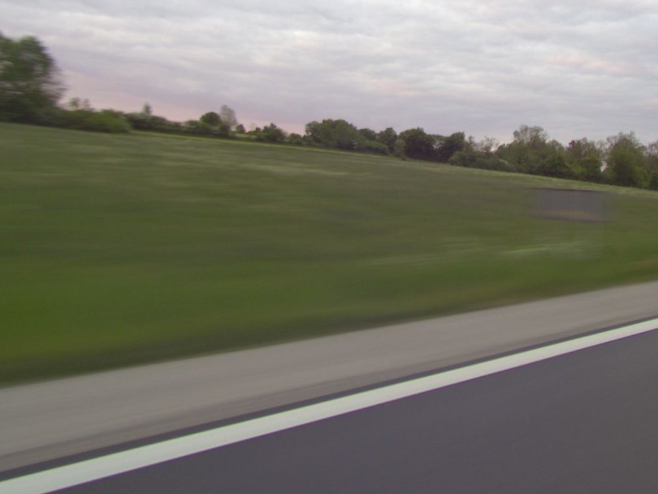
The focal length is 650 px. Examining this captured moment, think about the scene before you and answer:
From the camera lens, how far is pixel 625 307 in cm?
911

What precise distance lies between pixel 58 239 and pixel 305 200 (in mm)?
15238

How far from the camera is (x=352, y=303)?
9206mm

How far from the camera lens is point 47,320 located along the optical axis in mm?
7359

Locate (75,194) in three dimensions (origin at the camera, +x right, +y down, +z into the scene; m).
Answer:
(-9.83, -1.99, 26.15)

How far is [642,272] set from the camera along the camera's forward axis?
42.4 feet

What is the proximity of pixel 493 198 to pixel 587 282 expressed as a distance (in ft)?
109

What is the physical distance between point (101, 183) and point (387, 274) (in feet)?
81.9

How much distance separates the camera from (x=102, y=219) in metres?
20.2

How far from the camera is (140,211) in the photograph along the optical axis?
23.5 m

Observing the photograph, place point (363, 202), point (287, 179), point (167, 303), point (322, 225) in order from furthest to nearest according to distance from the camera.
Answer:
point (287, 179)
point (363, 202)
point (322, 225)
point (167, 303)

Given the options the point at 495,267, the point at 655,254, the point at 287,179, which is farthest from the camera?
the point at 287,179

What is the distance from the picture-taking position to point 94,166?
1611 inches

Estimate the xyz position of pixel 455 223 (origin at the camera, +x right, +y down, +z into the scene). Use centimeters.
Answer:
(527, -92, 2641)

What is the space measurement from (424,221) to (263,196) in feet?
27.4

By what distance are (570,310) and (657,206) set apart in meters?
45.2

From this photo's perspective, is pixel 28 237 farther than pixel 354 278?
Yes

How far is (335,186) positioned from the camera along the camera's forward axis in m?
39.9

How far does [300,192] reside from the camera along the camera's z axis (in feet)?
112

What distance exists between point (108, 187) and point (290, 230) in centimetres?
1285

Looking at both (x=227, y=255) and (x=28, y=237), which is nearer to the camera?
(x=227, y=255)

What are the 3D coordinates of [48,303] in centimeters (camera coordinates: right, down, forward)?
(-316, 60, 772)

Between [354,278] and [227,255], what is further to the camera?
[227,255]
